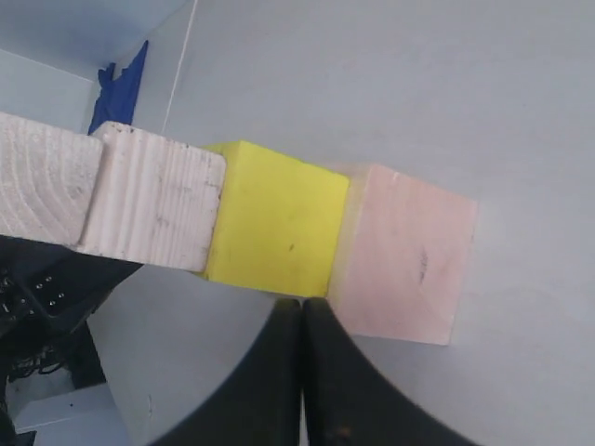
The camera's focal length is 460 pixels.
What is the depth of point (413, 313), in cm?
22.9
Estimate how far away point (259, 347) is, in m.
0.090
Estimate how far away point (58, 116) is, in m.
1.960
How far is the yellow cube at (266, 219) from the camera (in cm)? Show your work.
Physical size ≈ 5.7 cm
Endpoints: (253, 288), (279, 153)
Size in the image = √((279 − 253)² + (288 − 153)²) = 137 px
Distance from the camera = focal length × physical size / size in the image = 460 × 5.7 / 137 = 19.1 cm
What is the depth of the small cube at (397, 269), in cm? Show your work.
Physical size ≈ 7.8 cm
Endpoints: (390, 337), (408, 177)
Size in the image = √((408 − 390)² + (337 − 177)²) = 161 px
Distance from the camera = focal length × physical size / size in the image = 460 × 7.8 / 161 = 22.3 cm
